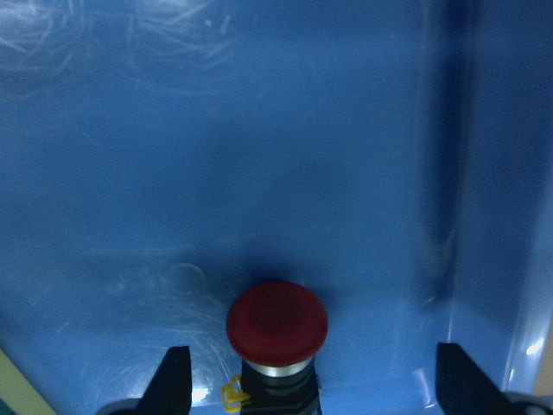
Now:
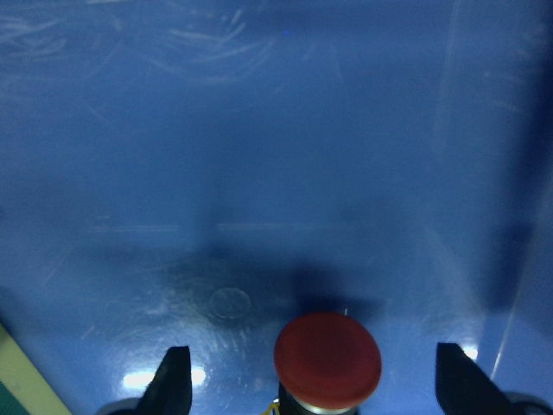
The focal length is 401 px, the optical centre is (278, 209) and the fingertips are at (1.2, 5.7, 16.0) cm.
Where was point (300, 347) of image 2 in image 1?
[251, 314]
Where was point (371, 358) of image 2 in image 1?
[317, 317]
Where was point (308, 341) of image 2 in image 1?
[259, 308]
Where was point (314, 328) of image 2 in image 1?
[264, 297]
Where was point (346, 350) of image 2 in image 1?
[294, 313]
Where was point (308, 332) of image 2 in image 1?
[259, 300]
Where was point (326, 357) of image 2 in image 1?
[276, 321]
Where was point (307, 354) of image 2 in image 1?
[257, 320]
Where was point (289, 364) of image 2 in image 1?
[240, 329]
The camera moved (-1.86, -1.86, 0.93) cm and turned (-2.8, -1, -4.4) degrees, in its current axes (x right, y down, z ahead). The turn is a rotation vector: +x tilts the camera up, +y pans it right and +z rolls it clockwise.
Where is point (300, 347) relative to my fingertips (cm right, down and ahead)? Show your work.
Same point in image 1: (251, 314)
Lens distortion: small
Corrected for the turn = (251, 314) rotated by (2.8, 1, 4.4) degrees = (251, 291)
Disparity in y = 291 - 347 = -56 px
Pixels from centre = 291 - 209 = 82 px
Depth = (focal length · move down - pixels from centre · move ahead) / disparity = (401 · (-1.86) - 82 · 0.93) / (-56) = (-745.86 - 76.26) / (-56) = -822.12 / (-56) = 14.7 cm
Right of the camera = (x - centre x) · depth / focal length = (300 - 278) · 14.7 / 401 = 0.8 cm
Down from the camera = (y - centre y) · depth / focal length = (347 - 209) · 14.7 / 401 = 5.1 cm
Offset = (right, down, depth) - fingertips = (0.8, 5.1, 14.7) - (1.2, 5.7, 16.0) = (-0.4, -0.6, -1.3) cm
Between the fingers? yes
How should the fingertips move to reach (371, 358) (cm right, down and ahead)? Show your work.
Same point in image 1: (317, 317)
Lens distortion: small
Corrected for the turn = (317, 317) rotated by (2.8, 1, 4.4) degrees = (316, 299)
Disparity in y = 299 - 358 = -59 px
Pixels from centre = 299 - 209 = 90 px
Depth = (focal length · move down - pixels from centre · move ahead) / disparity = (401 · (-1.86) - 90 · 0.93) / (-59) = (-745.86 - 83.7) / (-59) = -829.56 / (-59) = 14.1 cm
Right of the camera = (x - centre x) · depth / focal length = (371 - 278) · 14.1 / 401 = 3.3 cm
Down from the camera = (y - centre y) · depth / focal length = (358 - 209) · 14.1 / 401 = 5.2 cm
Offset = (right, down, depth) - fingertips = (3.3, 5.2, 14.1) - (1.2, 5.7, 16.0) = (2.1, -0.5, -1.9) cm
Between the fingers? maybe
